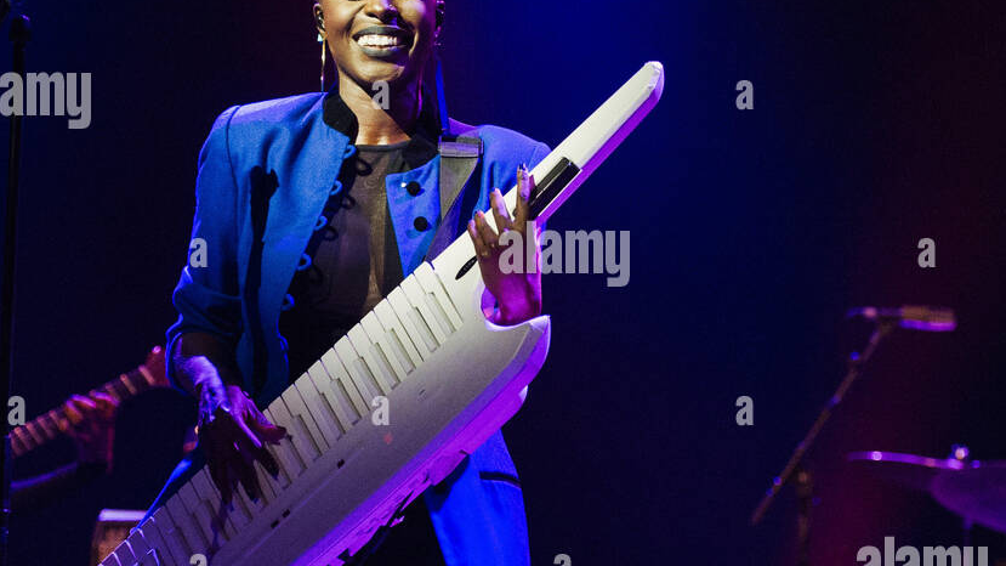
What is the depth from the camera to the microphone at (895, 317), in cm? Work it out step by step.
Edge pixels: (846, 313), (956, 322)
Real size across the line of sight ≈ 36.4 cm
Size in the image = √((956 - 846)² + (322 - 313)²) = 110 px
Focal length ≈ 1460 px
Distance from the camera = focal length × real size / size in the image = 1460 × 36.4 / 110 = 483.1 cm
